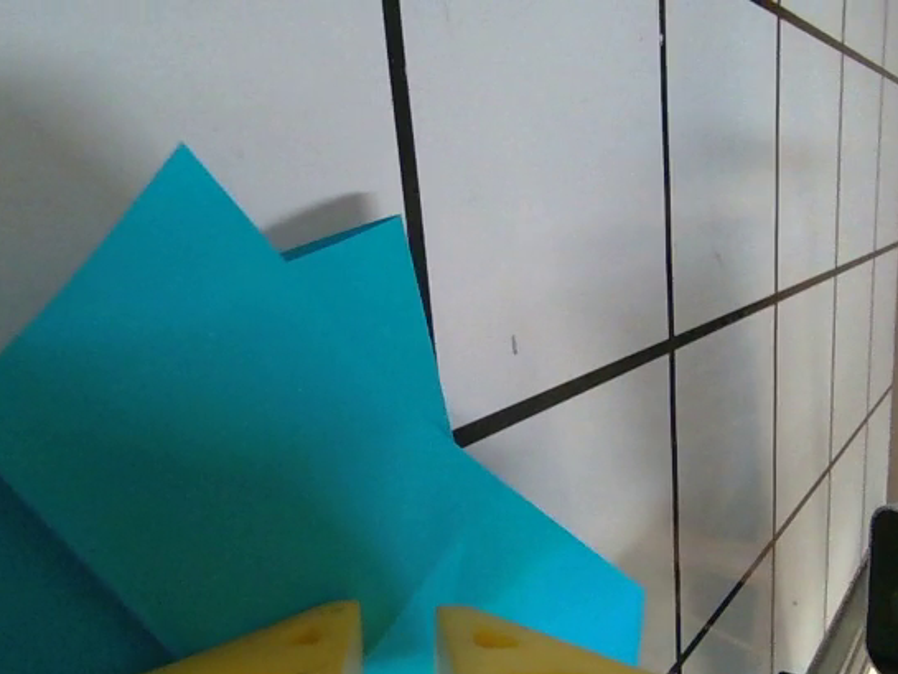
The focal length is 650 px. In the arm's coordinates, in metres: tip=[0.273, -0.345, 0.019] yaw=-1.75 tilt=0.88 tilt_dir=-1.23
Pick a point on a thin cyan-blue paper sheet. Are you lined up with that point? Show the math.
Thin cyan-blue paper sheet: pixel (216, 445)
Going straight down, the gripper lands at: (386, 633)
Error right in the picture ≈ -0.026 m
Error up in the picture ≈ 0.031 m
Picture right, in the arm's axes = (cos(yaw), sin(yaw)) = (cos(-1.75), sin(-1.75)) = (-0.178, -0.984)
Picture up, in the arm's axes = (-sin(yaw), cos(yaw)) = (0.984, -0.178)
Move = error right × picture right + error up × picture up = -0.026 × (-0.178, -0.984) + 0.031 × (0.984, -0.178) = (0.035, 0.020) m
Target = tip + move = (0.273, -0.345) + (0.035, 0.020) = (0.308, -0.325) m
Length of the move = √(0.035² + 0.020²) = 0.040 m
Lined up (within 0.02 m)? 0.040 ≥ 0.02, so no
